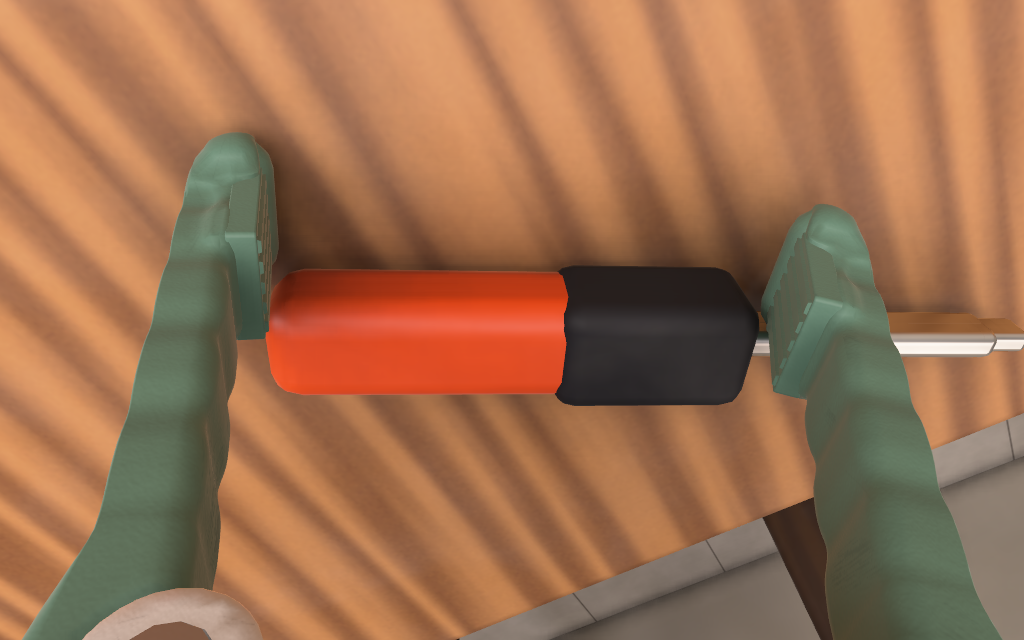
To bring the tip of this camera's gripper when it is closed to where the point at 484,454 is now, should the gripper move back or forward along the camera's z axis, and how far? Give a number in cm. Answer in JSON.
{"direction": "forward", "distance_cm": 4.9}

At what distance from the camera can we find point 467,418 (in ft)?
0.707

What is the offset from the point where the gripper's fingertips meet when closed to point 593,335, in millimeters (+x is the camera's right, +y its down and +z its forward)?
(14, 26, -8)

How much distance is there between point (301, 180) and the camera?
17.0 centimetres

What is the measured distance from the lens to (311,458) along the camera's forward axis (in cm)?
21.9

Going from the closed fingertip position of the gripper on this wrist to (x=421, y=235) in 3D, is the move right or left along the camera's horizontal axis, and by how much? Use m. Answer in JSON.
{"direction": "left", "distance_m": 0.028}

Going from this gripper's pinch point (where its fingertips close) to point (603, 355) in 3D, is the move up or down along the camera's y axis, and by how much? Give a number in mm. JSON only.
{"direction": "down", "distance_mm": 31}

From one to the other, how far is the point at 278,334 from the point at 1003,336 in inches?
7.37

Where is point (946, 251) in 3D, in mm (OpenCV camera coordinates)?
(119, -19, 196)

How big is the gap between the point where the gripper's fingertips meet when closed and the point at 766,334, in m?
0.066

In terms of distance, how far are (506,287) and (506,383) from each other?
0.077 ft

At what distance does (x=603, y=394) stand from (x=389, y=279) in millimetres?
60

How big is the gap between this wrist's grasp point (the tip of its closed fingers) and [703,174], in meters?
0.045

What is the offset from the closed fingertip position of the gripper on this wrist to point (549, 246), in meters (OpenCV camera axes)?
(0.005, 0.003, 0.010)

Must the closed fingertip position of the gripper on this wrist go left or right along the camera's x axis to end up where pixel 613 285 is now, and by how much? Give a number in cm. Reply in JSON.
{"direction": "right", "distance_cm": 2.0}

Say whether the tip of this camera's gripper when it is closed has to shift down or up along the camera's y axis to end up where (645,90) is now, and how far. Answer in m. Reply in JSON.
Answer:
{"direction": "up", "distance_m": 0.031}

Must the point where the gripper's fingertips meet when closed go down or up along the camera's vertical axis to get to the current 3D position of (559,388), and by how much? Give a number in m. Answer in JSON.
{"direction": "down", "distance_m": 0.039}

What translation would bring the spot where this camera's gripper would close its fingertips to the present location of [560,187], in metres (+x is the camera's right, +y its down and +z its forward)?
(0.007, -0.011, 0.001)

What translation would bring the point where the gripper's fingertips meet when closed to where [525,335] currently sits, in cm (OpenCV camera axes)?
(-0.2, 2.6, -0.6)

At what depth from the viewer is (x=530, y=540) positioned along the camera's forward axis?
0.815ft
